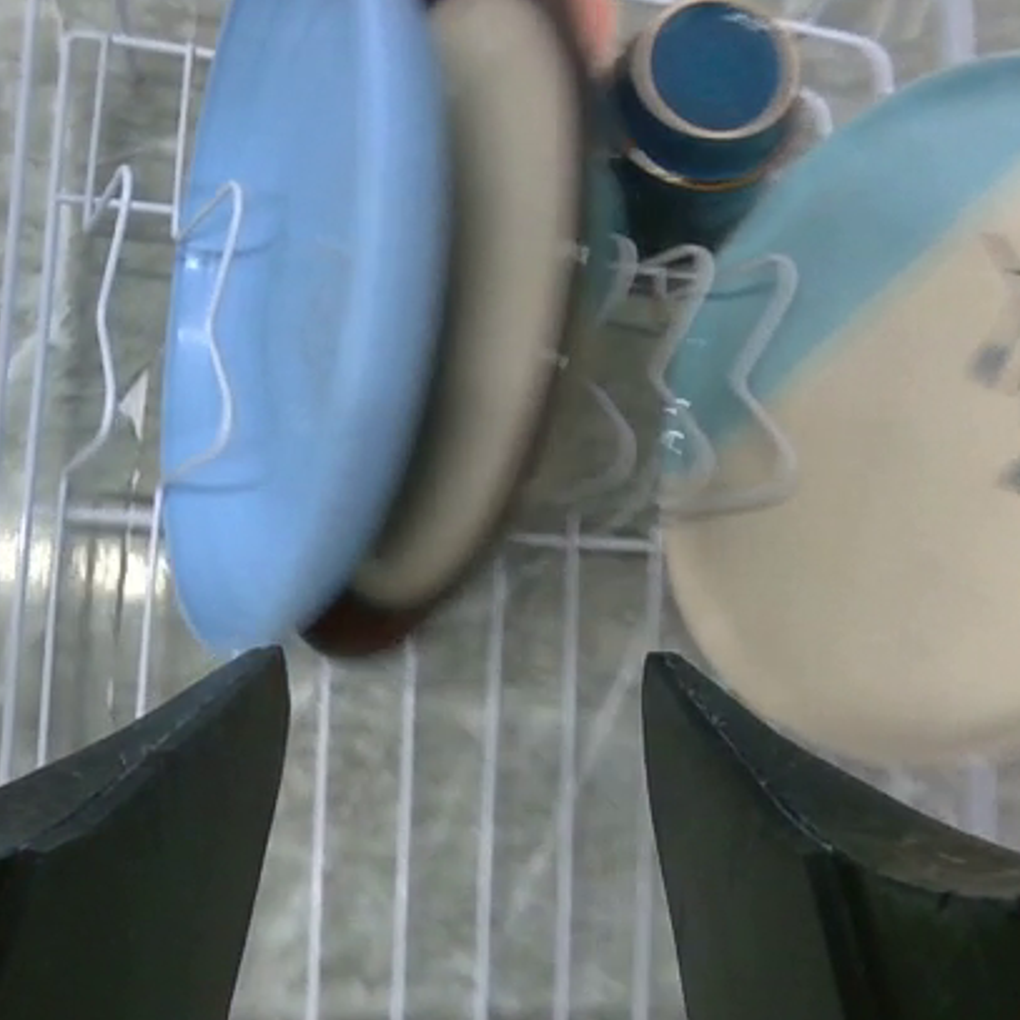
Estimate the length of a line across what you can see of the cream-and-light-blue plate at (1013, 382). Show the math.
Actual size ≈ 19.9 cm
Edges: (972, 63), (972, 750)
Apparent size = 750 - 63 = 687 px
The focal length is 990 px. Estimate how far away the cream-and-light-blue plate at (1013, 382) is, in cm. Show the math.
Depth = focal length · actual size / apparent size = 990 · 19.9 / 687 = 28.7 cm
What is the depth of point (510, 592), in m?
0.383
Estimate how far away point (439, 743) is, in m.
0.371
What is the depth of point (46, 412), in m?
0.354
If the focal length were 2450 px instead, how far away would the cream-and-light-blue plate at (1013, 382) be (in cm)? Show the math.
Depth = focal length · actual size / apparent size = 2450 · 19.9 / 687 = 71.0 cm
